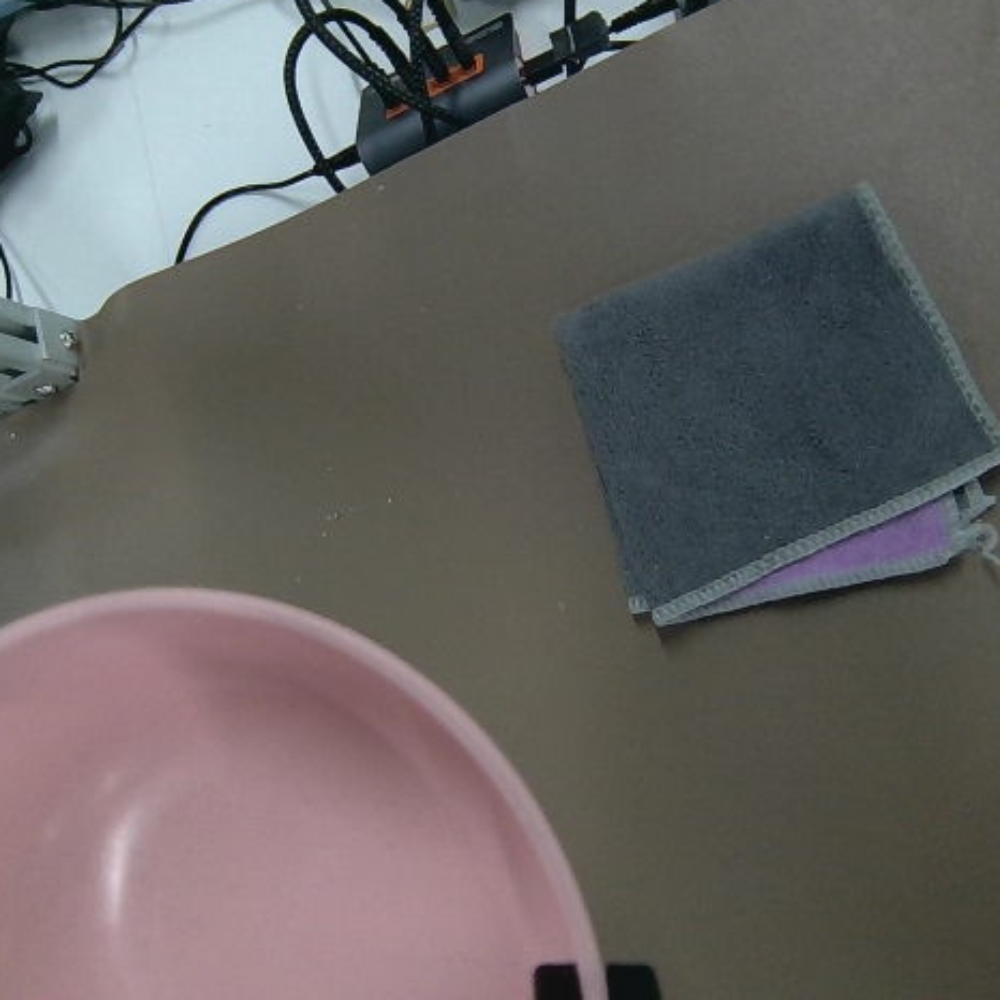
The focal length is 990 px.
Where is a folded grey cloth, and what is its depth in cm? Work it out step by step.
Pixel: (784, 398)
Edge pixels: (595, 466), (966, 367)
Apparent size = √((966 − 595)² + (466 − 367)²) = 384 px
Actual size ≈ 12.9 cm
Distance from the camera = focal length × actual size / apparent size = 990 × 12.9 / 384 = 33.3 cm
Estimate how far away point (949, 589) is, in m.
0.323
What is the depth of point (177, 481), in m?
0.447
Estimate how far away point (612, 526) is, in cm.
36.7
